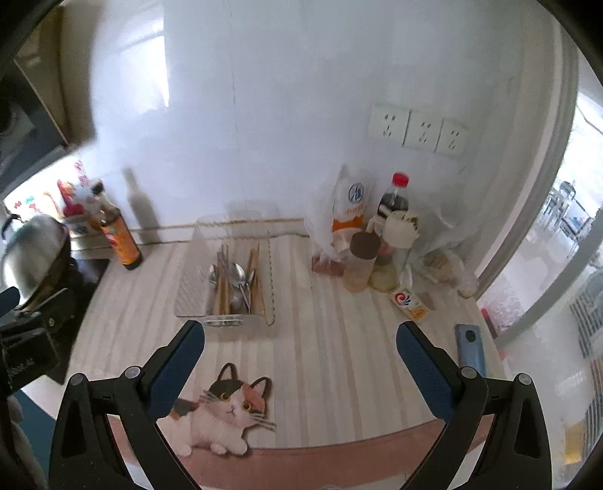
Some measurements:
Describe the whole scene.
A kitchen counter with a striped, cream-coloured covering stands against a pale, shiny wall. A clear basket of utensils sits near the middle, with bottles, jars and bags to its right and a wok on a stove at the left. A cartoon cat decorates the front of the covering, and two black gripper fingers reach in from the bottom.
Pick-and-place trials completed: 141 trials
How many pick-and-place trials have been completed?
141 trials
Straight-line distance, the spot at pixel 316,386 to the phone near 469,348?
Approx. 0.330 metres.
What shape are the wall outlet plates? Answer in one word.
Square
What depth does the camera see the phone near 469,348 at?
Approx. 0.368 metres.
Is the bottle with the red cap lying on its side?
No, it's upright.
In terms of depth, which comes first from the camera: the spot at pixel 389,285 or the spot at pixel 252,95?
The spot at pixel 252,95.
